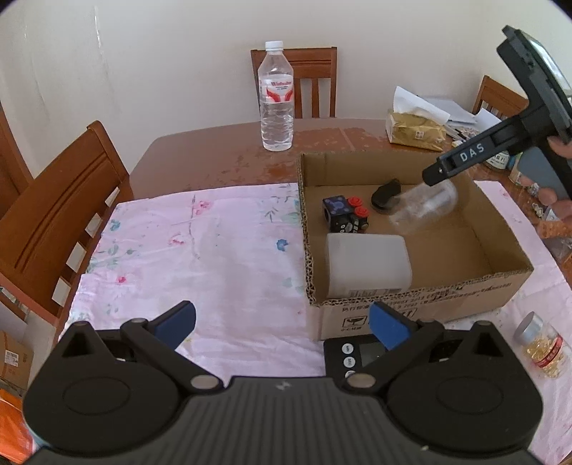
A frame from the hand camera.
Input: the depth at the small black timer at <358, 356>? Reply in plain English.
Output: Along the camera's viewing axis, the small black timer at <358, 356> is 227 mm out.
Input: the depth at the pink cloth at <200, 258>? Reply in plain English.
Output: Along the camera's viewing axis, the pink cloth at <200, 258> is 325 mm out.
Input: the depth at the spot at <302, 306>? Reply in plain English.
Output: Along the camera's viewing axis, the spot at <302, 306> is 277 mm out.
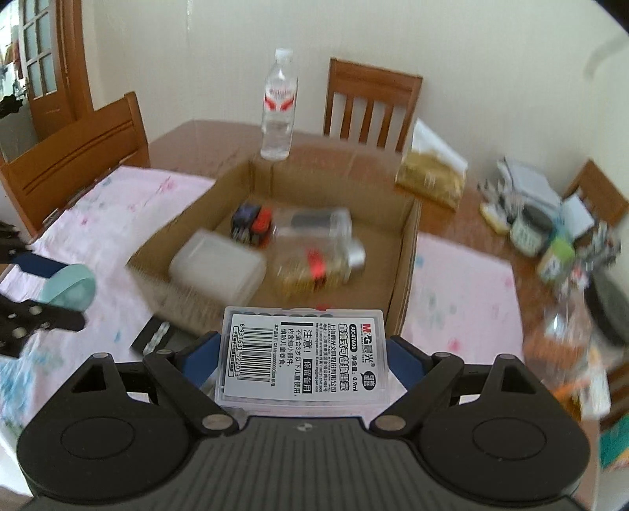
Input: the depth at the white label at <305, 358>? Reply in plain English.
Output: Along the camera's viewing axis, the white label at <305, 358> is 123 mm out.
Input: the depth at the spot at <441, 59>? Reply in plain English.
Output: Along the camera's viewing axis, the spot at <441, 59> is 865 mm out.
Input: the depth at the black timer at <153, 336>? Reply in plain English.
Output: Along the camera's viewing axis, the black timer at <153, 336> is 269 mm out.
